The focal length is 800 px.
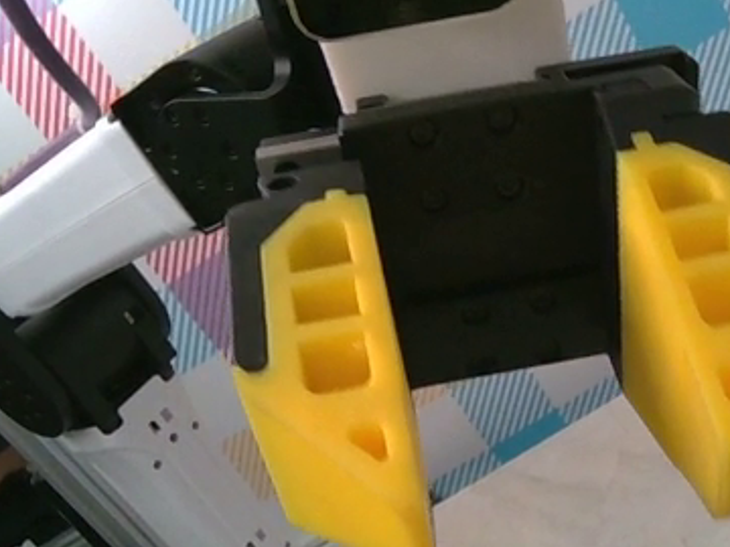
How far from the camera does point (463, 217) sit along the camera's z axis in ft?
0.553

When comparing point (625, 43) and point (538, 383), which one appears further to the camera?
point (538, 383)

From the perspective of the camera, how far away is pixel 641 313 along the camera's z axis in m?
0.141

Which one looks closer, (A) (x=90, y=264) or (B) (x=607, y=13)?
(A) (x=90, y=264)

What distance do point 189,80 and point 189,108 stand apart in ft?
0.035

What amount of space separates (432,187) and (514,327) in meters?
0.040

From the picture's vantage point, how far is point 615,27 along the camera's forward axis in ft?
2.442

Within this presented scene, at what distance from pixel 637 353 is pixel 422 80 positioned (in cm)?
7.2

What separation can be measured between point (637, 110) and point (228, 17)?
2.181 ft

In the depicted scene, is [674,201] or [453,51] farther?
[453,51]

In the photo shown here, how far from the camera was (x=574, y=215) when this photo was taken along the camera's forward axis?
16.8 centimetres

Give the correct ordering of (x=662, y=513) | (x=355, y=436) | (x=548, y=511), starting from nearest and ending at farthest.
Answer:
(x=355, y=436) < (x=662, y=513) < (x=548, y=511)

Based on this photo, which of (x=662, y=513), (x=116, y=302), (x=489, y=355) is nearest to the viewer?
(x=489, y=355)

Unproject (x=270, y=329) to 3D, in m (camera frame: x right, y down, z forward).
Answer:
(-0.015, 0.009, 0.129)

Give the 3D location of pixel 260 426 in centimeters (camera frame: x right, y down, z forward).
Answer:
(-1.6, 2.3, 12.4)

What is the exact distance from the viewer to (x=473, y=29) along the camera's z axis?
0.161m

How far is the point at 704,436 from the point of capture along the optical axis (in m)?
0.114

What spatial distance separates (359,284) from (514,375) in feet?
2.459

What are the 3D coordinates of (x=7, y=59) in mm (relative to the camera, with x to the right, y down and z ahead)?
(-324, -195, 776)

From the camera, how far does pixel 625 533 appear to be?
2.019 ft

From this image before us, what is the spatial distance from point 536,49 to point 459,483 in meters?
0.792

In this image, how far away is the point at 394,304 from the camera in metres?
0.181

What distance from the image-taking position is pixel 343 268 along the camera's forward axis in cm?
13.5
